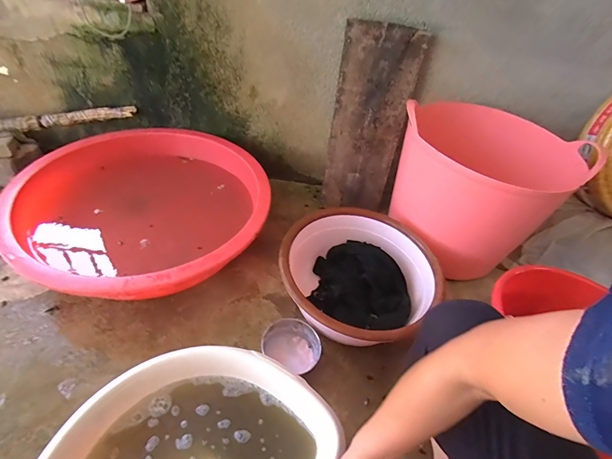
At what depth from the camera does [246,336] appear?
0.841 metres

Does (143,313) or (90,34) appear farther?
(90,34)

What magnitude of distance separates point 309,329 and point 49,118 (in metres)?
1.092

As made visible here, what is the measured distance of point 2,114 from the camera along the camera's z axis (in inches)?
46.52

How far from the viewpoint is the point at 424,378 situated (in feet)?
1.202

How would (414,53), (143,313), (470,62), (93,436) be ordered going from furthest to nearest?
1. (470,62)
2. (414,53)
3. (143,313)
4. (93,436)

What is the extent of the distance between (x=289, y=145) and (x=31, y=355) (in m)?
0.945

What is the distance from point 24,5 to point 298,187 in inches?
37.87

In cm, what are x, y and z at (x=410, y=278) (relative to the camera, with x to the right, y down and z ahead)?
(29.4, 13.8, 94.3)

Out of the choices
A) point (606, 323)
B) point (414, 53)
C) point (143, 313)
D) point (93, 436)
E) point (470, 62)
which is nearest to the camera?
point (606, 323)

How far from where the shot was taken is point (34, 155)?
1132mm

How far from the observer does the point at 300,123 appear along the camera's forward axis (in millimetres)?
1186

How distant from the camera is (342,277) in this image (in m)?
0.900

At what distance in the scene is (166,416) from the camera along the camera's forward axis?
58.7cm

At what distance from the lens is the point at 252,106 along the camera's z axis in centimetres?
114.1

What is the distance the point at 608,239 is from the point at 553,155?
32.5cm

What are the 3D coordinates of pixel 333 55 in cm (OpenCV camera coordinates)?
(8.3, -52.4, 101.2)

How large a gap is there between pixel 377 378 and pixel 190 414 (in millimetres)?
436

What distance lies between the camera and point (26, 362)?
0.724 metres

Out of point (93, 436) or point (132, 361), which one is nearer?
point (93, 436)

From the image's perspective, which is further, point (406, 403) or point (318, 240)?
point (318, 240)

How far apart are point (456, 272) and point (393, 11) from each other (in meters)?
0.779

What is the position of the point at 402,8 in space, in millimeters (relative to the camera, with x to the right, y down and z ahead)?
(266, -614, 930)
